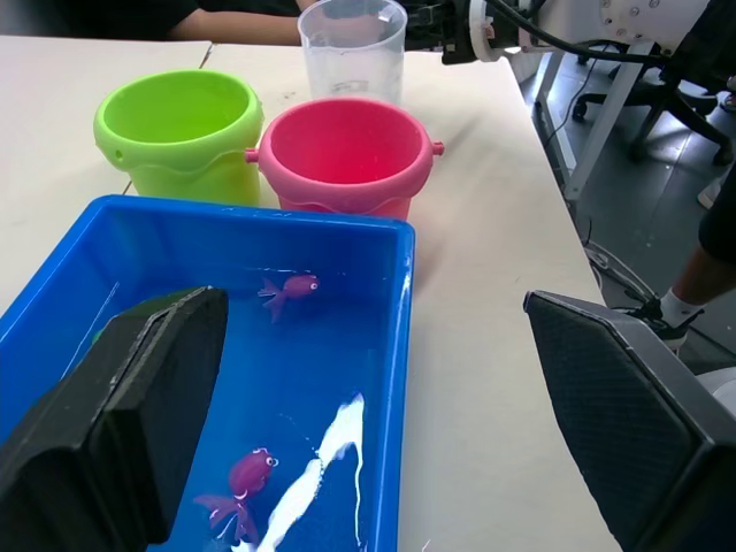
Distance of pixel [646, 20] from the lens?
I'd estimate 30.3 centimetres.

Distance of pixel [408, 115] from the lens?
I'd estimate 31.7 centimetres.

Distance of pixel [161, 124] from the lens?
I'd estimate 36.2 centimetres.

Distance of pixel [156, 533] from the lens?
I'd estimate 6.4 centimetres.

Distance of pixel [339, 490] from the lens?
I'd estimate 22.5 centimetres.

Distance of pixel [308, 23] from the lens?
I'd estimate 38.1 centimetres.

